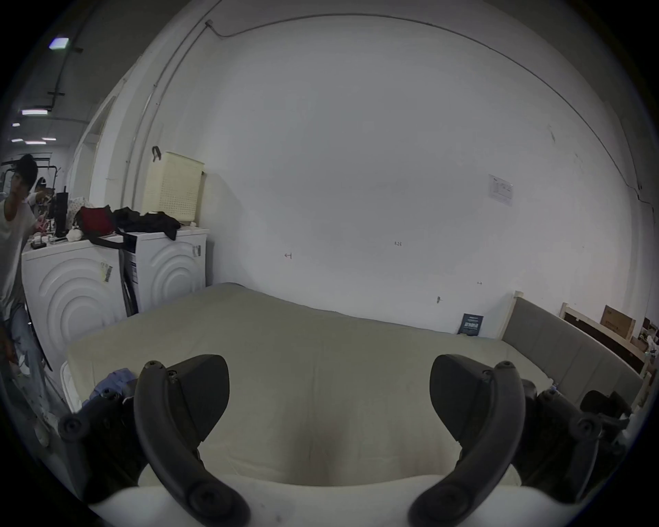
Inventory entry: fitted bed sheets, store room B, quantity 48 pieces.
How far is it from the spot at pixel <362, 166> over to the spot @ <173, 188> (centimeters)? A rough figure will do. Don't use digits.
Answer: One hundred twenty-one centimetres
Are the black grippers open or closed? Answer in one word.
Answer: Open
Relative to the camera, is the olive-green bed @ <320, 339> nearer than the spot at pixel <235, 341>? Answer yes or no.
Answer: No
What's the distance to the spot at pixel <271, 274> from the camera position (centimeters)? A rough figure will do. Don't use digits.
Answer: One hundred twenty-four centimetres
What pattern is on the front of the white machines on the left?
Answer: The fronts have a pattern of raised concentric circles.
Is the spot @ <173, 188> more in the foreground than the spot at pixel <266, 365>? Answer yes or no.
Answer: No
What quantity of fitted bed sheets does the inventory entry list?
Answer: The entry lists 48 pieces.
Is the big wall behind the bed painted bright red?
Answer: No, the wall is white.
